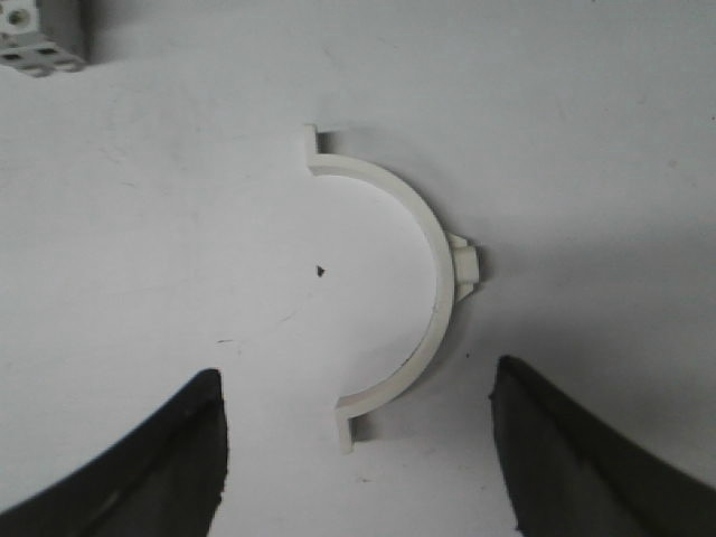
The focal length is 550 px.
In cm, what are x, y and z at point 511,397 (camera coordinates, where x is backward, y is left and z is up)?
(-10.3, -2.9, -2.6)

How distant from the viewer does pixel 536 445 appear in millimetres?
92

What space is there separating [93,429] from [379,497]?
142mm

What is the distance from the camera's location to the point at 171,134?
279 millimetres

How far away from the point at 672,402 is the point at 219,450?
0.23 m

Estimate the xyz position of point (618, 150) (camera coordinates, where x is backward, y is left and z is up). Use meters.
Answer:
(-0.267, -0.127, 0.050)

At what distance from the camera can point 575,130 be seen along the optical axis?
0.881 feet

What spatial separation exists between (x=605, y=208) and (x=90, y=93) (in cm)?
26.2

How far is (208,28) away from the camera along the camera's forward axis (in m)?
0.28

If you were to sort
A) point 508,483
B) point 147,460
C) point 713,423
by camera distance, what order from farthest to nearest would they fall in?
1. point 713,423
2. point 508,483
3. point 147,460

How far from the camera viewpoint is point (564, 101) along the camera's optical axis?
270mm

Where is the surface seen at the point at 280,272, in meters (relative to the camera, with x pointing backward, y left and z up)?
(-0.271, 0.037, -0.008)

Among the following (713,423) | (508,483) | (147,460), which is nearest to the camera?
(147,460)

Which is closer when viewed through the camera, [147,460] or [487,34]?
[147,460]

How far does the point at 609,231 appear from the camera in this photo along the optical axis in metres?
0.27

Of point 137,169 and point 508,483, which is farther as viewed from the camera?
point 137,169

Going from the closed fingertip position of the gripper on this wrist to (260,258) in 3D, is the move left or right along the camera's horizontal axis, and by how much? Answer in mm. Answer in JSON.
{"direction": "left", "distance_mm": 50}

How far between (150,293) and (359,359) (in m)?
0.11

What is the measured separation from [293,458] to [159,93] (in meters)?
0.19

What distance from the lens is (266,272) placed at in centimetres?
27.1

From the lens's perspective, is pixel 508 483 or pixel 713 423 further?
pixel 713 423

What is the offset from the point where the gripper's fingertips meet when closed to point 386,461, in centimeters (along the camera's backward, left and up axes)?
(-14.6, -1.2, -6.6)

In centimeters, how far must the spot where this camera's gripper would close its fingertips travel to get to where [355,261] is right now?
15.6

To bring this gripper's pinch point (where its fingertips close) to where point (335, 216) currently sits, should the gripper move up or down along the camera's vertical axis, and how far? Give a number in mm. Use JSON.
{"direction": "up", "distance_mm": 51}

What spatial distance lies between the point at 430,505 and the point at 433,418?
0.129 ft

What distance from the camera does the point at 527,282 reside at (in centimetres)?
26.5

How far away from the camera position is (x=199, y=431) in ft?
0.31
